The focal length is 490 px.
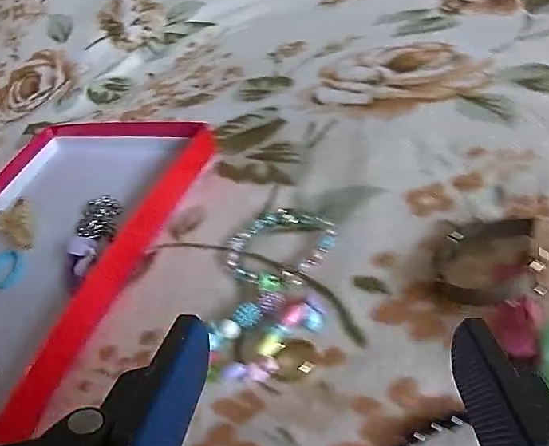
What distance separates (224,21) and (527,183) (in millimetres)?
455

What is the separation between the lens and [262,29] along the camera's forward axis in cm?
53.3

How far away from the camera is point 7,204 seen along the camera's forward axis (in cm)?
43.5

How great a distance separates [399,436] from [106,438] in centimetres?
13.2

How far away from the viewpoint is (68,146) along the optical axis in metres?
0.472

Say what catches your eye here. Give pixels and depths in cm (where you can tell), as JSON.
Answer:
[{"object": "brown ring", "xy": [484, 260]}, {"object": "colourful bead bracelet", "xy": [272, 329]}, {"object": "red-rimmed box", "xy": [108, 288], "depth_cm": 29.6}]

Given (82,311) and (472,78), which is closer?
(82,311)

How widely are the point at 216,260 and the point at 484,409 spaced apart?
0.733ft

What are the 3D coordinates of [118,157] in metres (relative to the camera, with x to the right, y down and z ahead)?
(-0.144, -0.058, 0.433)

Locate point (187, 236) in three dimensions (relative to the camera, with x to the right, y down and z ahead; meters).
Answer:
(-0.058, 0.009, 0.327)

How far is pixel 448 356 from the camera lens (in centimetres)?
19.4

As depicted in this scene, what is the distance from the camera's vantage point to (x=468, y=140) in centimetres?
29.0

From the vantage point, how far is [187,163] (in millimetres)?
360

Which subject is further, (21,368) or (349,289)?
(21,368)

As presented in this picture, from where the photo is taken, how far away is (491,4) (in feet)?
1.372

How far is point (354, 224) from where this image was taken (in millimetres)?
278

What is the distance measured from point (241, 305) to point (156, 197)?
0.113m

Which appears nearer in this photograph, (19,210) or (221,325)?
(221,325)
